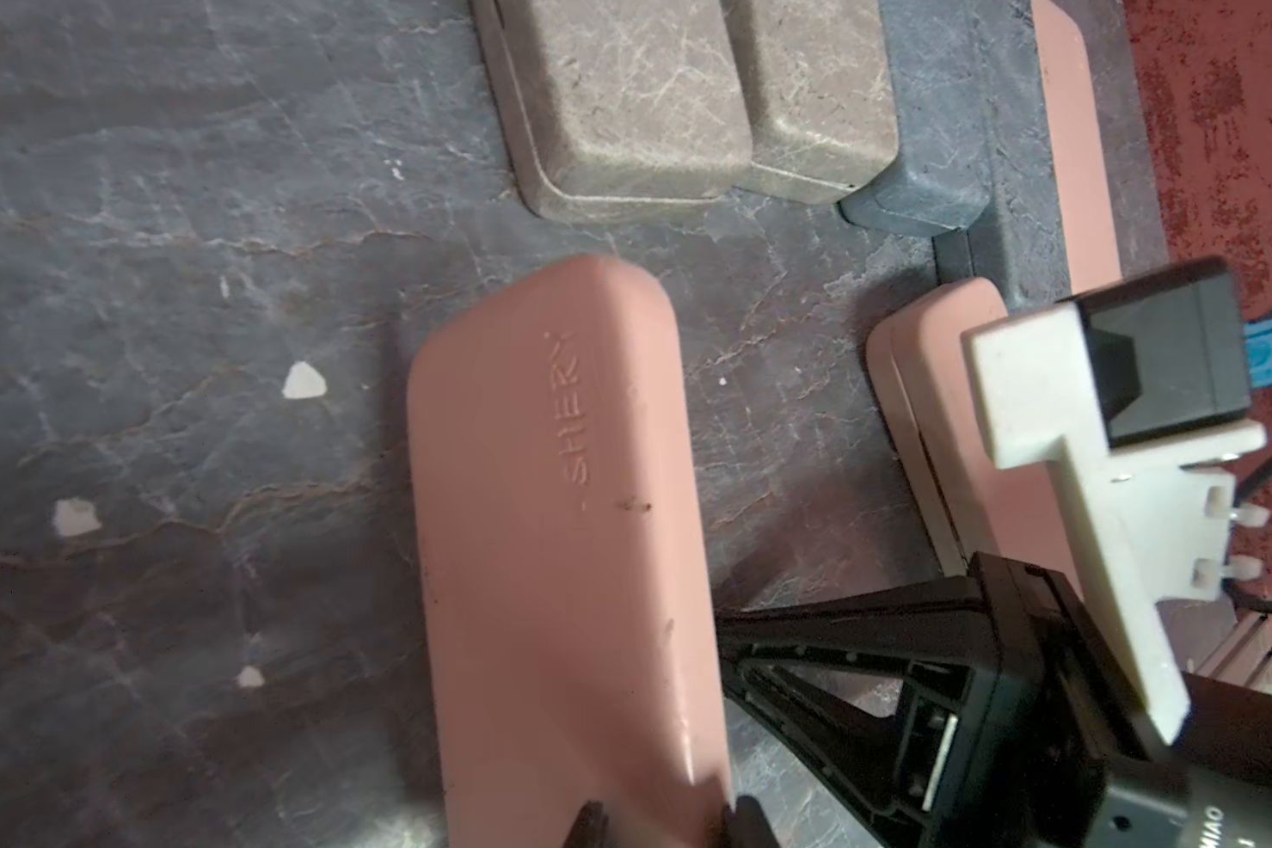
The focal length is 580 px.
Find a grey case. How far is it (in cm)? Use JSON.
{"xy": [610, 64], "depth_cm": 15.0}
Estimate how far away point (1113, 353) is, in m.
0.12
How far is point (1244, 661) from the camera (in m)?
0.46
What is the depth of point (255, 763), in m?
0.13
